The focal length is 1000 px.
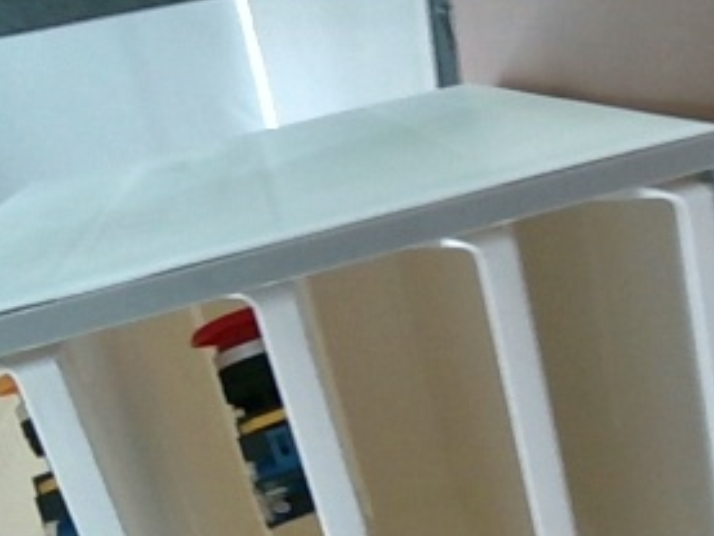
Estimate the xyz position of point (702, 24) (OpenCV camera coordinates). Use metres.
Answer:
(0.117, -0.083, 0.327)

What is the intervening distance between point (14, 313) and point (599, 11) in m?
0.268

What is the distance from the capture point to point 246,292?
0.289 meters

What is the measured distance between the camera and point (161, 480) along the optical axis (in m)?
0.365

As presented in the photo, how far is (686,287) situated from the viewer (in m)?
0.321

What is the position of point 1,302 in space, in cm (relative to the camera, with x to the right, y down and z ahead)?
(-9.4, 1.0, 28.8)

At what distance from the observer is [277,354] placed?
29.6 cm

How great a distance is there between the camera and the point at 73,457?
29.4 centimetres

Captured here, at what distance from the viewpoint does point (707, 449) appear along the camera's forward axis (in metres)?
0.350

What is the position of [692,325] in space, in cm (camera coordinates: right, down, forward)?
(11.4, 2.0, 32.8)

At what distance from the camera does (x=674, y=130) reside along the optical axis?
30.4 centimetres

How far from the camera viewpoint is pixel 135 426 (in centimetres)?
35.0

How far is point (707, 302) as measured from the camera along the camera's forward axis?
0.310 metres
